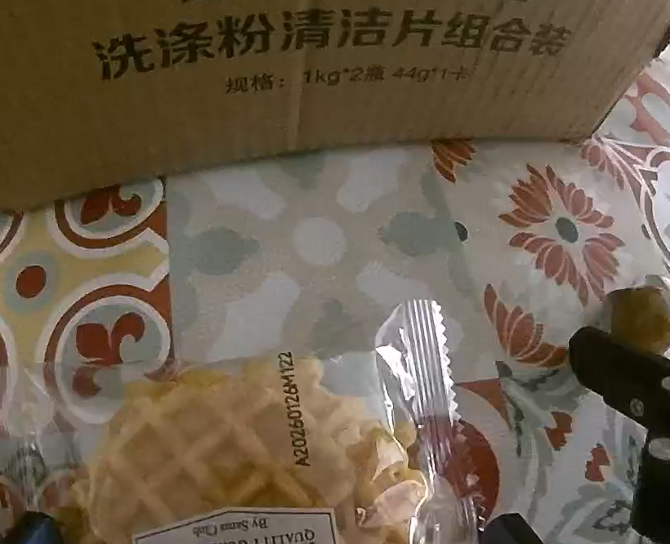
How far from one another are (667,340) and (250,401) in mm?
138

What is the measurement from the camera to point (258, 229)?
15.2cm

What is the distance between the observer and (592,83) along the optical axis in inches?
6.10

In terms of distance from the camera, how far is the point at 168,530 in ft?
0.278

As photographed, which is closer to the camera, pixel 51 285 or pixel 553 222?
pixel 51 285

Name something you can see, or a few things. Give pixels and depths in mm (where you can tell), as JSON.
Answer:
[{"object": "brown KUPOH cardboard box", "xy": [262, 0], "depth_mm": 106}, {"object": "clear-wrapped waffle snack", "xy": [262, 540]}]

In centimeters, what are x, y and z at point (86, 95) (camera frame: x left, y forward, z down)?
(6.1, 11.3, -4.9)

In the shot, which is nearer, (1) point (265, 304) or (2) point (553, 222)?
(1) point (265, 304)

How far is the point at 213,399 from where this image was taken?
10.0 centimetres

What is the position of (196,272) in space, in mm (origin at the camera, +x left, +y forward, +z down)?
(40, 143, 0)

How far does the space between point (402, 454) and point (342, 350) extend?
38mm

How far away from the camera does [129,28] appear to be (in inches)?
3.97

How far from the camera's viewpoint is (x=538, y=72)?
147 millimetres

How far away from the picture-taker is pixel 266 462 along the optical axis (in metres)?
0.094

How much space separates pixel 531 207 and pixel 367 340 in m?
0.083

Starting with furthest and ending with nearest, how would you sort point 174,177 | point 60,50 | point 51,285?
1. point 174,177
2. point 51,285
3. point 60,50

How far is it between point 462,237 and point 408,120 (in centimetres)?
4.2

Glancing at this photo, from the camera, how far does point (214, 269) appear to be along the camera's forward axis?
5.67 inches
